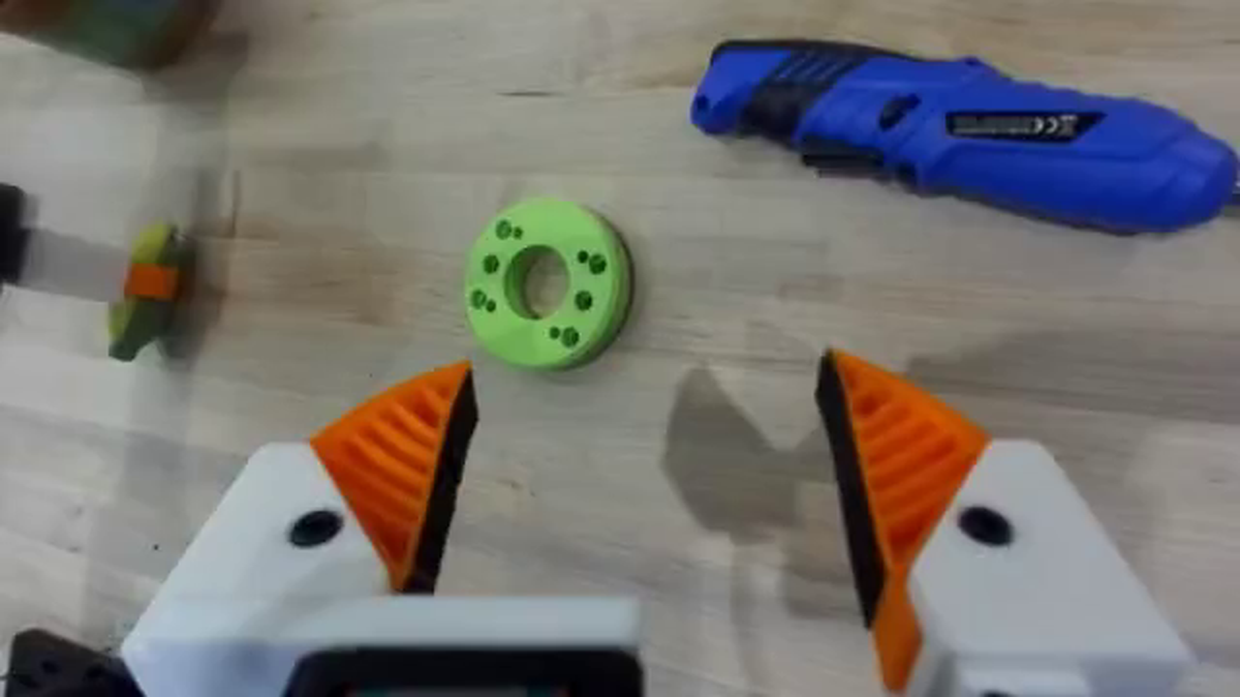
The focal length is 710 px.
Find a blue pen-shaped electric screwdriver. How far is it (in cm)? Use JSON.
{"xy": [1078, 157], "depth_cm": 25.6}
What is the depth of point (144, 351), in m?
0.488
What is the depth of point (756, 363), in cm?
33.2
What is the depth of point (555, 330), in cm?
35.4
